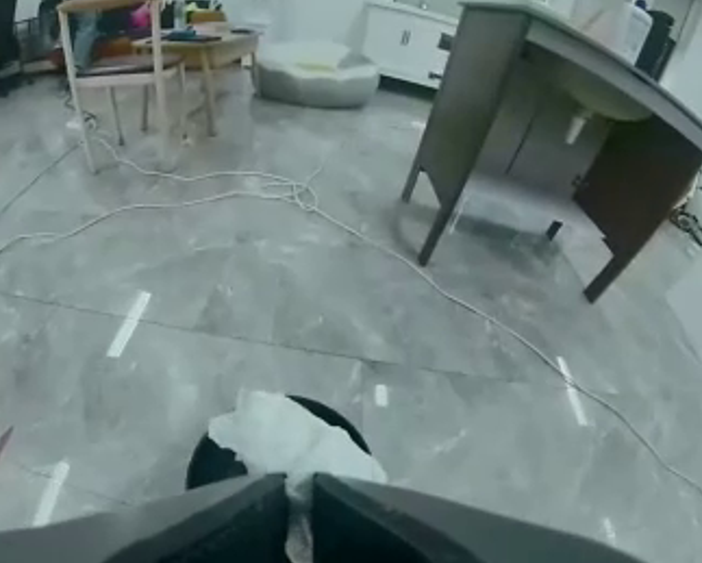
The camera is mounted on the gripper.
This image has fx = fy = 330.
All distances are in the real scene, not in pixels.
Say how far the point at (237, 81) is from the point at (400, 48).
around 1.42 m
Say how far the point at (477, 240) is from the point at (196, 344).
around 1.05 m
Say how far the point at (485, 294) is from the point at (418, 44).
around 2.64 m
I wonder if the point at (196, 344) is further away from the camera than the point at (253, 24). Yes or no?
no
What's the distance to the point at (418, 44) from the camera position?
around 2.59 m
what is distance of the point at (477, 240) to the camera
around 1.24 m
